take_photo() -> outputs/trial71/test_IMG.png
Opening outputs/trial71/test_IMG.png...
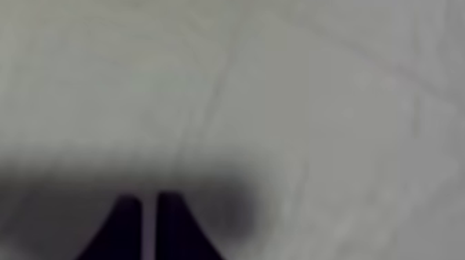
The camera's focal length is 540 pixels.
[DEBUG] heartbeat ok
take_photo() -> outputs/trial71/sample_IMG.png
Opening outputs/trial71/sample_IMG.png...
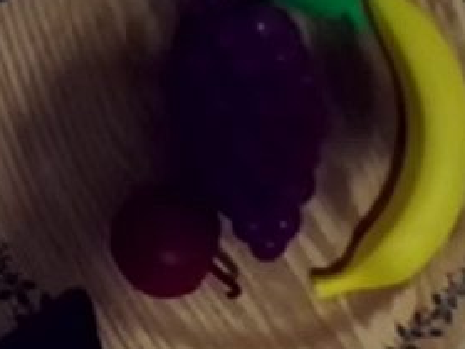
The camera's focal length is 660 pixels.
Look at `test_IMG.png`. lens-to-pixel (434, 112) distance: 300 millimetres
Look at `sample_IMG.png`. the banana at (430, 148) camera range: 280 millimetres
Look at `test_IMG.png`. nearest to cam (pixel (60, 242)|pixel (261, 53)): pixel (60, 242)
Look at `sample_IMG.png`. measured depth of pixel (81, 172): 289 millimetres
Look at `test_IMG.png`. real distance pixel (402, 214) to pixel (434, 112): 64 millimetres
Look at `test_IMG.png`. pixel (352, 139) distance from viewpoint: 279 millimetres
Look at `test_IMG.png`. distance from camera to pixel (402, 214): 281 millimetres
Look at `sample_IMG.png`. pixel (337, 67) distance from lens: 301 millimetres
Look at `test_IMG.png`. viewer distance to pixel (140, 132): 245 millimetres
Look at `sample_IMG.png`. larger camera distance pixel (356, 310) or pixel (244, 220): pixel (356, 310)
